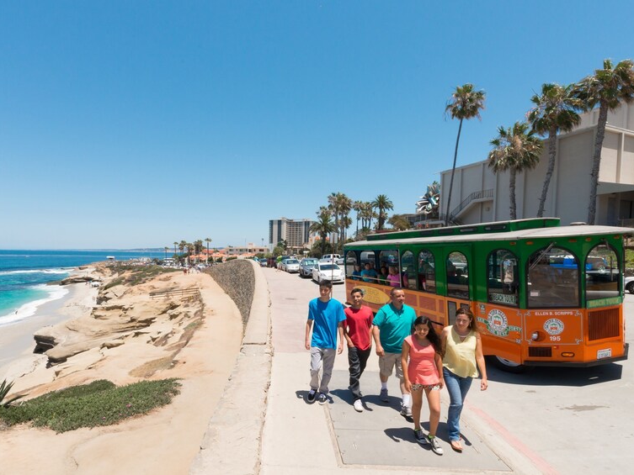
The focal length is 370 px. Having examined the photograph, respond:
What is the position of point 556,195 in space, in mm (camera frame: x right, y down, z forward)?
(20971, -3700, 33097)

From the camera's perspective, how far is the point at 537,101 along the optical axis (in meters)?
31.3

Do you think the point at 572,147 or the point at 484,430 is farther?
the point at 572,147

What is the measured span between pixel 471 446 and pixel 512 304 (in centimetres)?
315

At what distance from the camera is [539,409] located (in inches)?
219

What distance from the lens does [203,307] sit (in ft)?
71.2

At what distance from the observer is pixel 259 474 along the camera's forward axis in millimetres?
3297

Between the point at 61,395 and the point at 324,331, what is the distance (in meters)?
6.90

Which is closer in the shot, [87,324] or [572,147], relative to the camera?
[87,324]

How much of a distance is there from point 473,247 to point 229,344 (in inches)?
357

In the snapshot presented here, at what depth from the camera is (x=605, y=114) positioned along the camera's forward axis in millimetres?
27002

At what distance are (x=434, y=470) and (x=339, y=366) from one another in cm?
374

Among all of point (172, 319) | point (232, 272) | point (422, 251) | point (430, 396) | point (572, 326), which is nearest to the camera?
point (430, 396)

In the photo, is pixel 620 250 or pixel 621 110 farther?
pixel 621 110

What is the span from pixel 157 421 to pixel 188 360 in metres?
4.87

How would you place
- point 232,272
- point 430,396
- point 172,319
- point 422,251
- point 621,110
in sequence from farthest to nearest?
point 621,110 → point 232,272 → point 172,319 → point 422,251 → point 430,396

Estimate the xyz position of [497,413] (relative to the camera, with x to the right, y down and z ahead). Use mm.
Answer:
(2599, 2551, 5418)

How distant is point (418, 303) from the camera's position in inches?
343

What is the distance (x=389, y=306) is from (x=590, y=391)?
4080 mm

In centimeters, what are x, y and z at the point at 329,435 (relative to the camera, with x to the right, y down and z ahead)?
(14, 225, 419)

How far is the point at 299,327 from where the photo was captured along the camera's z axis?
10.8m

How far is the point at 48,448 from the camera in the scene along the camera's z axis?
5.01m

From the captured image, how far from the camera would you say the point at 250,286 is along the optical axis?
19.6 m
